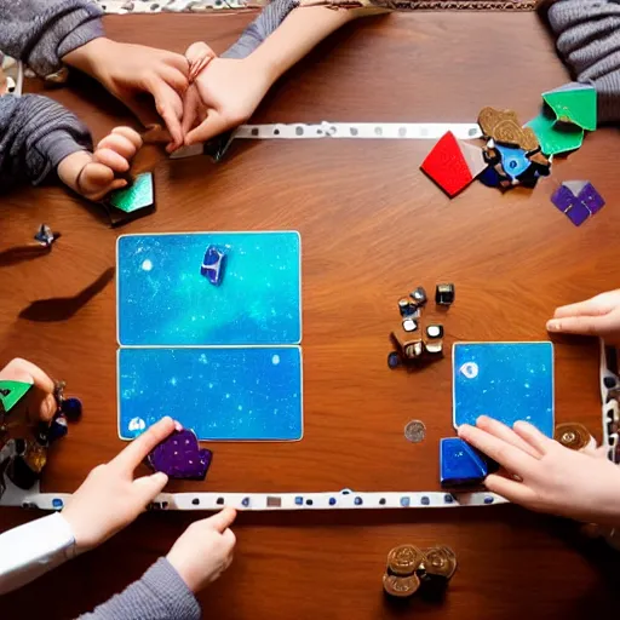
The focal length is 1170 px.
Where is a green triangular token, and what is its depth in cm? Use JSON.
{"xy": [556, 135], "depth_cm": 121.4}
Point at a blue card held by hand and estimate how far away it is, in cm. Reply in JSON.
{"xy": [504, 383], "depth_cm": 120.5}
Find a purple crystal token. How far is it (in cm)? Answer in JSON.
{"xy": [181, 457], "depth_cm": 120.7}
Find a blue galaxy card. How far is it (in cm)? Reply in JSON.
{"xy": [201, 302], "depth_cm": 121.6}
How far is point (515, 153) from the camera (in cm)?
120.9
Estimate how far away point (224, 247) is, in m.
1.217
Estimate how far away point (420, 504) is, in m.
1.215
